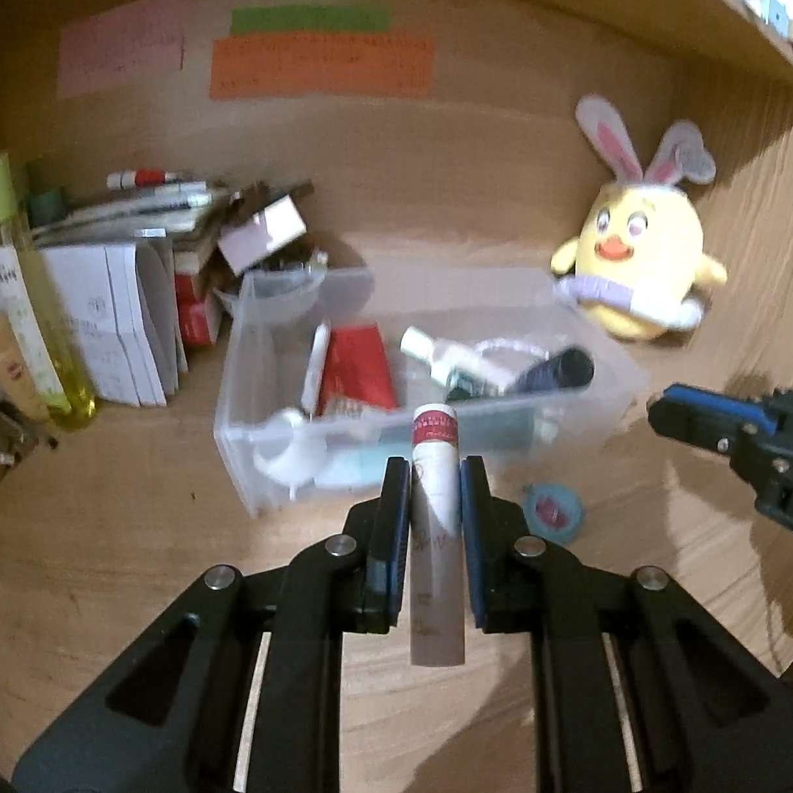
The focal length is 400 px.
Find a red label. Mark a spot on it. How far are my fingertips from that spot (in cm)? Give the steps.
Where the fingertips would meet: at (436, 472), depth ≈ 13.1 cm
Red label: at (435, 425), depth ≈ 12.9 cm
Ahead = object depth - fingertip depth = 12.9 - 13.1 = -0.2 cm
Right of the fingertips ≈ 0.0 cm
Down from the fingertips ≈ -1.6 cm
Distance = √(ahead² + right² + down²) = √((-0.2)² + 0.0² + (-1.6)²) = 1.6 cm
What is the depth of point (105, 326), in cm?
20.6
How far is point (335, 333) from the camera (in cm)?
30.4
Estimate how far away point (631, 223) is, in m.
0.35
